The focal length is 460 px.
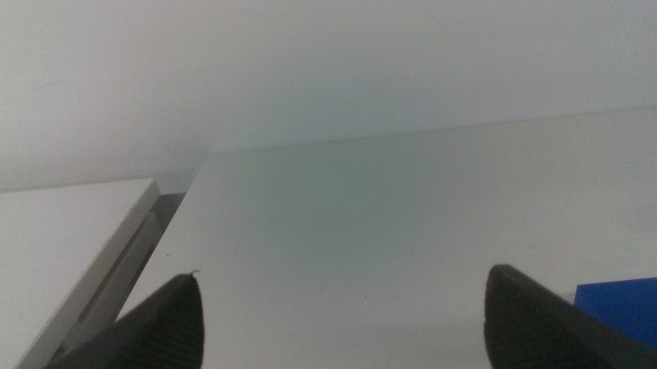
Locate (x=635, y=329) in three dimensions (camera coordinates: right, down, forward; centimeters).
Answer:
(17.0, 8.0, 26.1)

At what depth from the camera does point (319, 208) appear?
499 mm

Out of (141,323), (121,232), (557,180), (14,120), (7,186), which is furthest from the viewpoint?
(7,186)

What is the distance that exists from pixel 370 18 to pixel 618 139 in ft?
1.066

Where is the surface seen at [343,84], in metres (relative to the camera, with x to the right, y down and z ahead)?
(0.013, -0.133, 0.603)

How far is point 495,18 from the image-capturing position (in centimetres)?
56.1

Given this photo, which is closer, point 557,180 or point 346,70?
point 557,180

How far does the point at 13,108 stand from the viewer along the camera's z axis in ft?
2.044

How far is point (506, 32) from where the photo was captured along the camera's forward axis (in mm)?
569

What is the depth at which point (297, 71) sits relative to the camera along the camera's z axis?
1.952 feet

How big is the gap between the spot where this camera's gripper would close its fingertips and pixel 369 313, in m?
0.251

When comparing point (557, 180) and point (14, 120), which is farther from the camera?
point (14, 120)

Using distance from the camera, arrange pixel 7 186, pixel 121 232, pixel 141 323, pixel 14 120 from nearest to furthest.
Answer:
1. pixel 141 323
2. pixel 121 232
3. pixel 14 120
4. pixel 7 186

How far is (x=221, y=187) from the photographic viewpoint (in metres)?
0.572

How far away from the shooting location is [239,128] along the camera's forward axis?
63.6 cm

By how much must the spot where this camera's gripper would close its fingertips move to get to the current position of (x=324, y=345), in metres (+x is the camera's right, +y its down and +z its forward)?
(-0.010, 0.087, 0.219)

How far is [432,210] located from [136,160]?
17.03 inches

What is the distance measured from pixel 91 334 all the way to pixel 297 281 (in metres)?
0.207

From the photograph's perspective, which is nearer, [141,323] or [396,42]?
[141,323]

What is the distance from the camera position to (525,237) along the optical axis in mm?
412

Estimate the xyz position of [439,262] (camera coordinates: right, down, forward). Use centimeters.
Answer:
(9.1, 6.5, 39.7)

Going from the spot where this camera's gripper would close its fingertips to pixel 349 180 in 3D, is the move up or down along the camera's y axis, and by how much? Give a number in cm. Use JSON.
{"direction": "up", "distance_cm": 3.6}

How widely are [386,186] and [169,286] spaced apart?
0.426m

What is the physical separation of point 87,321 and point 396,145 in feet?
1.321

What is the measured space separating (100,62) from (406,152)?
1.326 feet

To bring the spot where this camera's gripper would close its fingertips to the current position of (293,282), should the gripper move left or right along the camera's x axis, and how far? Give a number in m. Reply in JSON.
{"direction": "left", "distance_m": 0.039}

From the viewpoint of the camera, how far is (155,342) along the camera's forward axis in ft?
0.298
